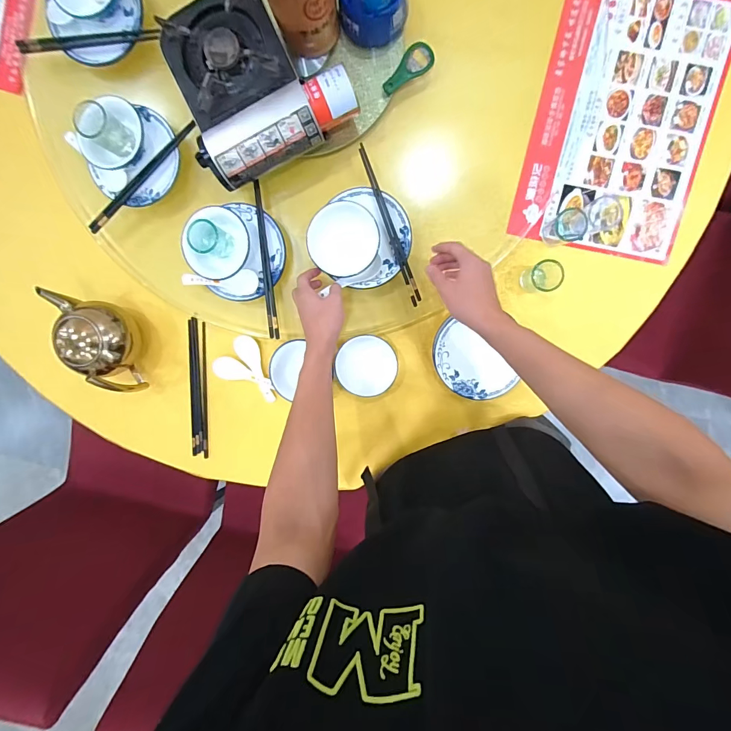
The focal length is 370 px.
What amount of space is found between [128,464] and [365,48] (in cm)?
134.6

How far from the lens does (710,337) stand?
810 mm

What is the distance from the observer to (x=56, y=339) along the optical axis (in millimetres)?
627

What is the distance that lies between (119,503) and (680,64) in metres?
1.784

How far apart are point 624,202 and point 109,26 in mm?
933

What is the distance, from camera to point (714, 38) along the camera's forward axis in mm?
606

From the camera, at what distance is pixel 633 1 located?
1.980 feet

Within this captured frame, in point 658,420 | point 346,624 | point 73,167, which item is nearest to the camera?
point 346,624

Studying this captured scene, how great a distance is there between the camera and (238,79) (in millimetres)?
577

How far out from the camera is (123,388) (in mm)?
696

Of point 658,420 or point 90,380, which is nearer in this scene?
point 658,420

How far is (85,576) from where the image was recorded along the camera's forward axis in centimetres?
114.8

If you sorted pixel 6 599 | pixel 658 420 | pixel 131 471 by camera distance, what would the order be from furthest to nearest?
pixel 131 471, pixel 6 599, pixel 658 420

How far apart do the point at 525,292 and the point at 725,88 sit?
45.0 cm

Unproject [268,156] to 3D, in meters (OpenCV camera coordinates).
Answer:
(-0.149, -0.321, 0.567)

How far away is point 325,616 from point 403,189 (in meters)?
0.644

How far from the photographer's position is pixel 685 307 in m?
0.849

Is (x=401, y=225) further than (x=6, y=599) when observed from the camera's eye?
No

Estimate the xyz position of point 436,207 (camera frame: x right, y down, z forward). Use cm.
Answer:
(12.8, -28.5, 66.5)

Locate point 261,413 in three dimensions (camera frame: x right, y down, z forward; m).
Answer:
(-0.219, 0.102, 0.778)

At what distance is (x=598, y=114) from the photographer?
623 mm

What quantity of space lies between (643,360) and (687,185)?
46.3 cm

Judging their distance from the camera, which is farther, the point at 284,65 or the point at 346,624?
the point at 284,65
